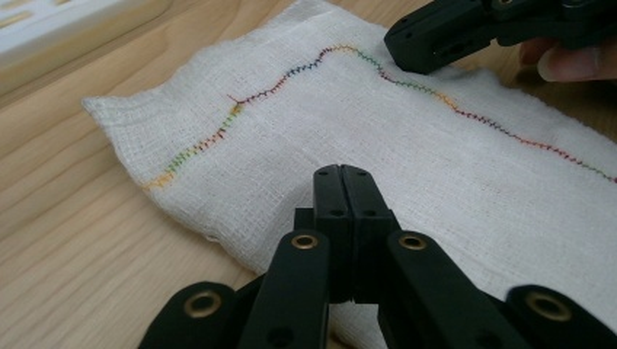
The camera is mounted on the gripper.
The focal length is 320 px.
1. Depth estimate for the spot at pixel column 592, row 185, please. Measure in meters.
0.129 m.
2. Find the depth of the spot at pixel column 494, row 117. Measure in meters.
0.146 m.
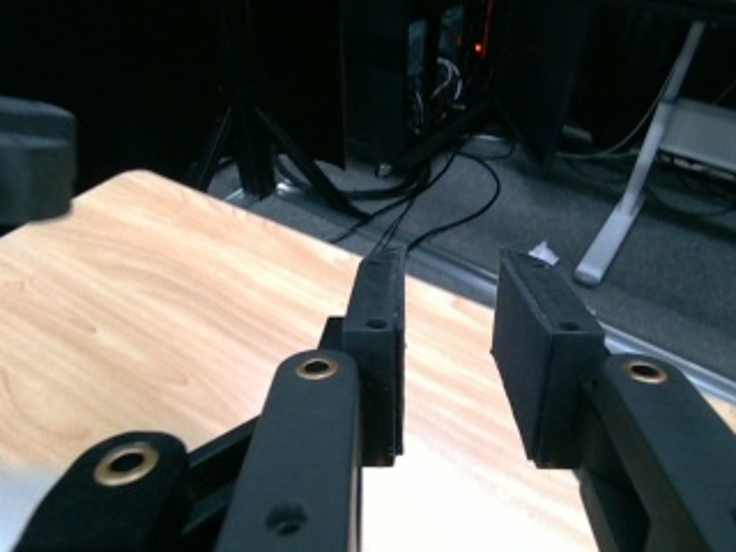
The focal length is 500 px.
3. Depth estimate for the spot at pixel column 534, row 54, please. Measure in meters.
1.457 m.
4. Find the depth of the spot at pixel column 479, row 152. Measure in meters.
1.819 m.
